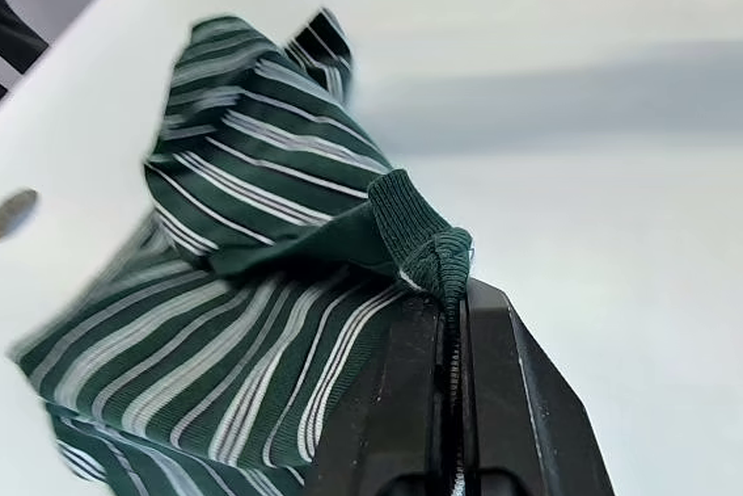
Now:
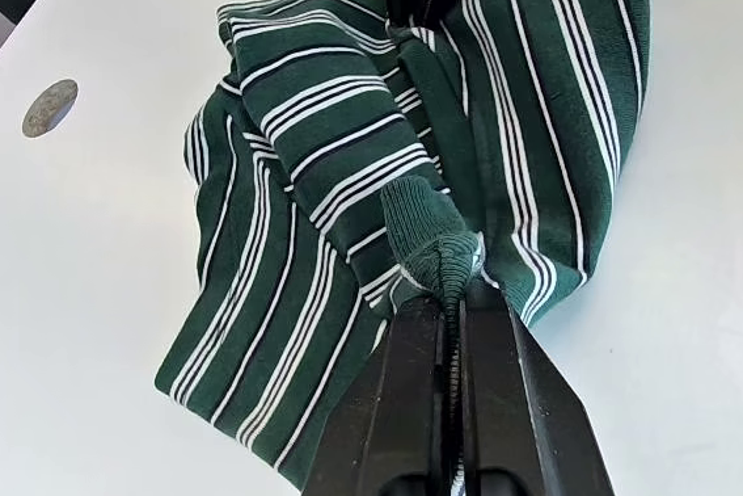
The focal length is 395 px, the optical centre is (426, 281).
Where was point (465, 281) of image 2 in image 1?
on the gripper
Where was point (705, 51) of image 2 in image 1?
[550, 180]
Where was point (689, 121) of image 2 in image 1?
[539, 234]
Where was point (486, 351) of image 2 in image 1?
on the gripper
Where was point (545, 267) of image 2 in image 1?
hidden
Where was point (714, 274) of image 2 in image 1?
[557, 349]
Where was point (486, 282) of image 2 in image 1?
on the gripper
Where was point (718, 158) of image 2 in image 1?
[559, 261]
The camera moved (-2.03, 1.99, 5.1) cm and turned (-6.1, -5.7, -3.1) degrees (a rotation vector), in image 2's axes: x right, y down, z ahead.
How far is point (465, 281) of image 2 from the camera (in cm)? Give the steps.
Same point in image 1: it moves with the camera, so can't triangulate
Depth: about 8.6 cm
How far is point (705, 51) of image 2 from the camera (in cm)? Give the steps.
Same point in image 1: (550, 180)
Lens distortion: small
Corrected for the turn = (550, 180) rotated by (6.1, 5.7, 3.1) degrees = (607, 137)
Parallax in x = 607 - 705 = -98 px
Pixels from centre = 607 - 426 = 181 px
Depth = (focal length * move right - pixels from centre * move ahead) / parallax = (395 * (-2.03) - 181 * 5.1) / (-98) = (-801.85 - 923.1) / (-98) = -1724.95 / (-98) = 17.6 cm
